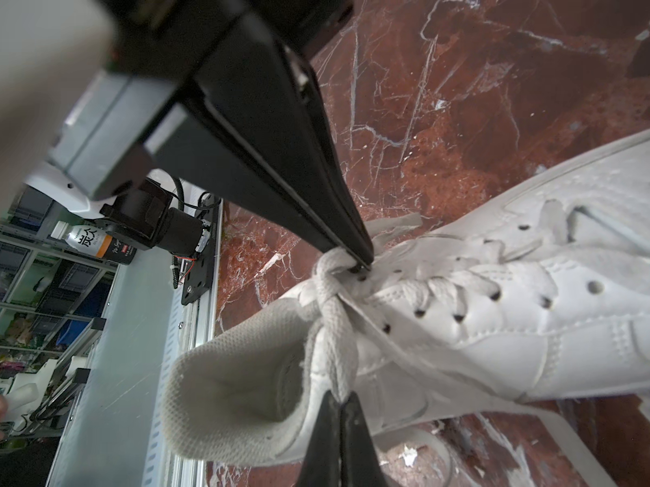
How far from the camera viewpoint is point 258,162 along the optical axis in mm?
83

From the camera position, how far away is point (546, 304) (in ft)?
0.266

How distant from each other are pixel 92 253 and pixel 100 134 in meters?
0.831

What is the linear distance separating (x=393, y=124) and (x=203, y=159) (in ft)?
0.774

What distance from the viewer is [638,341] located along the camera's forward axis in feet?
0.248

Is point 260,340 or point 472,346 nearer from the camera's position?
point 472,346

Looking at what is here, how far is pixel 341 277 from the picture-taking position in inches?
4.15

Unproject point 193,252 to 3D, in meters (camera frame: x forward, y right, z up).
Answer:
(0.450, -0.209, -0.014)

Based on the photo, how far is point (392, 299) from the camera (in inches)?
3.66

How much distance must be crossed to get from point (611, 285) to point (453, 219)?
12.1 centimetres

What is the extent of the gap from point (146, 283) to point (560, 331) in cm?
70.1

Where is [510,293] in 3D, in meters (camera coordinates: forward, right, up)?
(0.085, 0.059, -0.015)

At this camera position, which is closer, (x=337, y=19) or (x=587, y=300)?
(x=587, y=300)

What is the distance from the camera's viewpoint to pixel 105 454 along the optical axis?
0.431 metres

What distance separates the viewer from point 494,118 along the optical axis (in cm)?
19.9

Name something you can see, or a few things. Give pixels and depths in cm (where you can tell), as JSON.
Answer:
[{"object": "bottle", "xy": [91, 246], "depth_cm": 71.3}, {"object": "lace strand", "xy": [336, 329]}]

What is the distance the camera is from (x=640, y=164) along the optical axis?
3.59 inches

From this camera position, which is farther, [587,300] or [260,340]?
[260,340]
